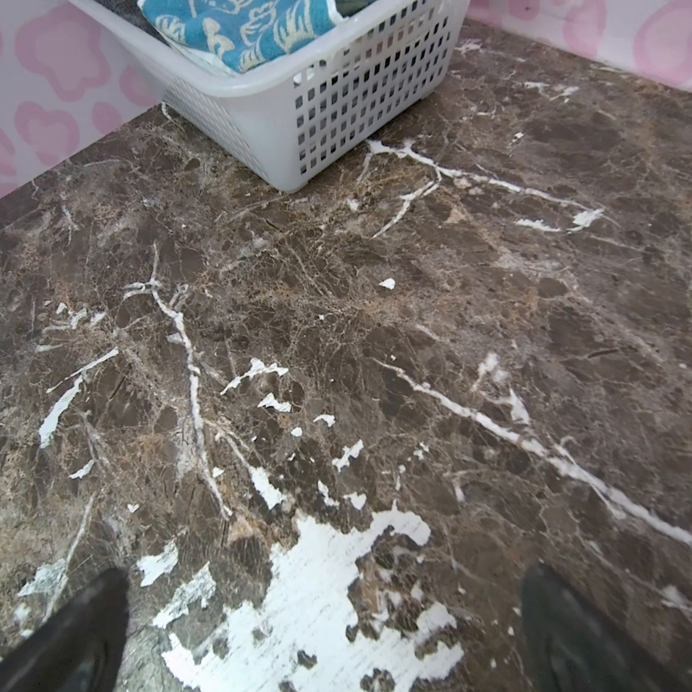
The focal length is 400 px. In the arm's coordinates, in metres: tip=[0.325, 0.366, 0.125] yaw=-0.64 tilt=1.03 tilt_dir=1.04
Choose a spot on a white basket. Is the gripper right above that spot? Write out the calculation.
White basket: at (296, 110)
Going straight down, the gripper lands at: (364, 605)
Error right in the picture ≈ -0.019 m
Error up in the picture ≈ 0.262 m
Picture right, in the arm's axes = (cos(yaw), sin(yaw)) = (cos(-0.64), sin(-0.64)) = (0.802, -0.597)
Picture up, in the arm's axes = (-sin(yaw), cos(yaw)) = (0.597, 0.802)
Move = error right × picture right + error up × picture up = -0.019 × (0.802, -0.597) + 0.262 × (0.597, 0.802) = (0.141, 0.221) m
New position = tip + move = (0.325, 0.366) + (0.141, 0.221) = (0.466, 0.587) m
Length of the move = √(0.141² + 0.221²) = 0.262 m
Lined up (within 0.02 m)? 0.262 ≥ 0.02, so no
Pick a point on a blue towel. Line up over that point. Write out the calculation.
Blue towel: at (276, 31)
Going straight down, the gripper lands at: (364, 605)
Error right in the picture ≈ -0.030 m
Error up in the picture ≈ 0.320 m
Picture right, in the arm's axes = (cos(yaw), sin(yaw)) = (cos(-0.64), sin(-0.64)) = (0.802, -0.597)
Picture up, in the arm's axes = (-sin(yaw), cos(yaw)) = (0.597, 0.802)
Move = error right × picture right + error up × picture up = -0.030 × (0.802, -0.597) + 0.320 × (0.597, 0.802) = (0.167, 0.275) m
New position = tip + move = (0.325, 0.366) + (0.167, 0.275) = (0.492, 0.641) m
Length of the move = √(0.167² + 0.275²) = 0.322 m
Lined up before the move (within 0.02 m)? 0.322 ≥ 0.02, so no
